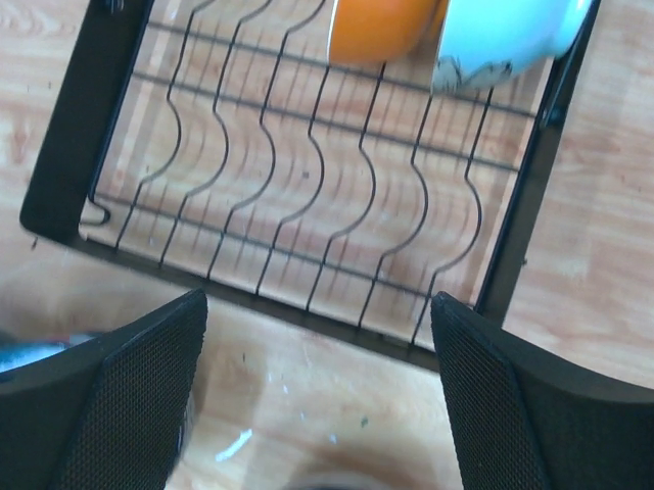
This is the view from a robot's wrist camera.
Operator: What's the camera's distance to the point at (639, 145)?
A. 506 mm
B. 283 mm
Robot: B
Operator: What's the camera's distance to the point at (129, 464)?
A. 183 mm
B. 95 mm
C. 355 mm
D. 686 mm
Robot: B
Operator: What's the camera's distance to the point at (131, 92)?
A. 339 mm
B. 575 mm
Robot: A
